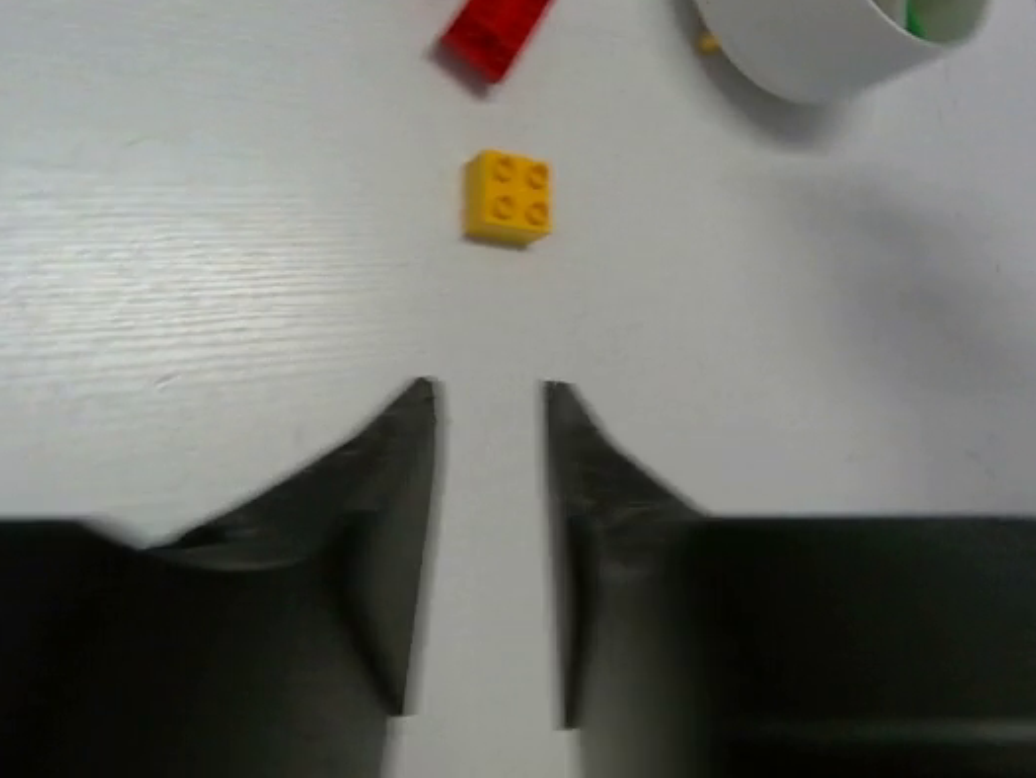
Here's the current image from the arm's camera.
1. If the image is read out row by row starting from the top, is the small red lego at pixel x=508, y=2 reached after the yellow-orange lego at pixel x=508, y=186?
no
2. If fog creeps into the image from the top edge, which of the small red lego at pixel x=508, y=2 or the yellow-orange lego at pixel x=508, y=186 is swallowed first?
the small red lego
